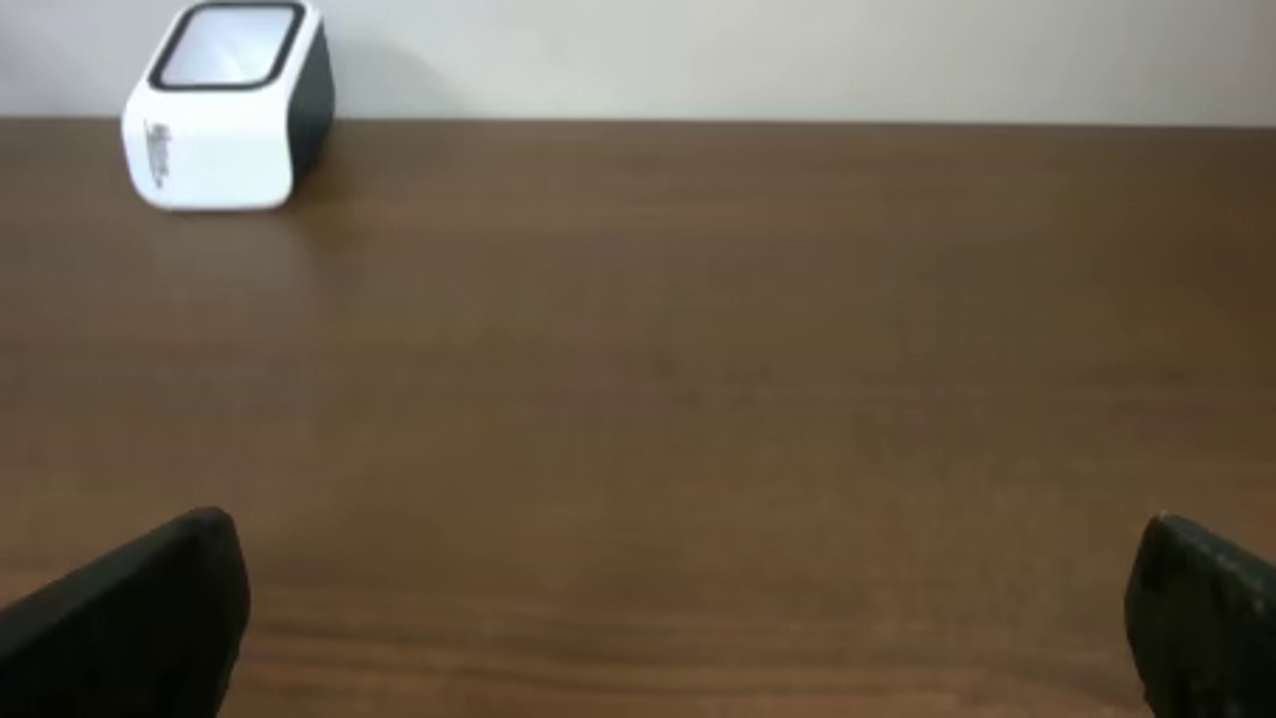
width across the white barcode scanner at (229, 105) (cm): 11.4
